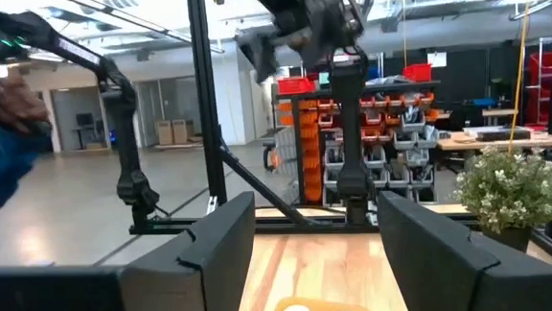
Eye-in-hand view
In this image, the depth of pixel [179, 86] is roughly 5.73 m.
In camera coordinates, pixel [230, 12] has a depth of 4.67 m.
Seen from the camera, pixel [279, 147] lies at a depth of 3.02 m.
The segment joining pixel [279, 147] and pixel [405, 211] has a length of 2.94 m.
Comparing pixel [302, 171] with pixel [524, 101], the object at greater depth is pixel [524, 101].
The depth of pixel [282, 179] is 3.61 m.
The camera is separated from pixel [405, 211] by 0.09 m.
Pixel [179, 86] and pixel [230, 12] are 1.76 m apart.
